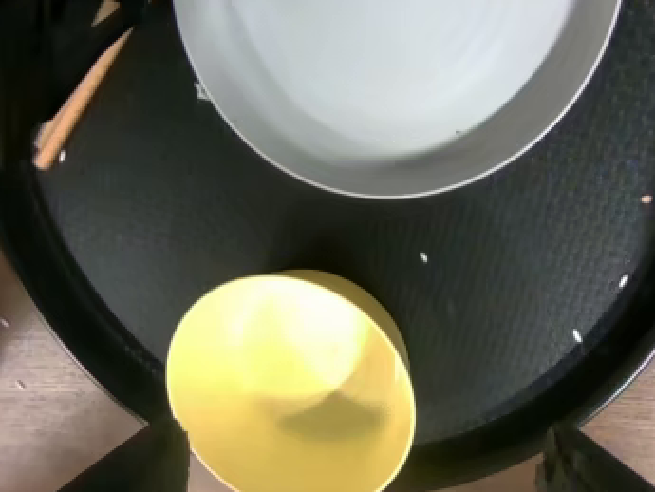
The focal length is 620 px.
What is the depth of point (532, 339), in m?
0.291
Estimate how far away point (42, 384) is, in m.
0.382
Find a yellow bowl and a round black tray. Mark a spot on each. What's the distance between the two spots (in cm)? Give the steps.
Yellow bowl: pixel (291, 392), depth ≈ 32.4 cm
Round black tray: pixel (164, 215), depth ≈ 32.6 cm
Gap across the image ≈ 11.5 cm
Depth gap = 32.6 - 32.4 = 0.2 cm
Straight-line distance = √(gap across the image² + depth gap²) = √(11.5² + 0.2²) = 11.5 cm
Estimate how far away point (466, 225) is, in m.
0.285
